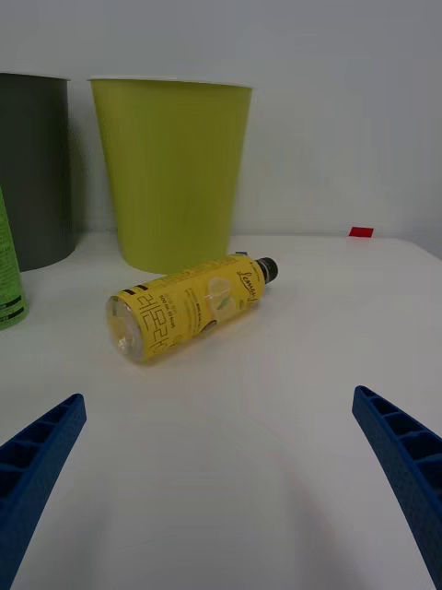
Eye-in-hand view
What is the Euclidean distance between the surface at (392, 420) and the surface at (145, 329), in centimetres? 20.8 cm.
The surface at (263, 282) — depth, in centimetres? 39.5 cm.
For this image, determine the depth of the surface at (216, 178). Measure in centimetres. 43.9 cm.
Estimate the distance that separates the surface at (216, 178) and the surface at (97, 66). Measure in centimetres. 25.6 cm.
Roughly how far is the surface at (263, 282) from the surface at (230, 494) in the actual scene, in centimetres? 22.6 cm.
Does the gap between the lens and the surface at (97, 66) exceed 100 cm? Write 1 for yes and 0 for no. 0
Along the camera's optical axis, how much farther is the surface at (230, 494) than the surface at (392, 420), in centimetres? 9.9 cm.
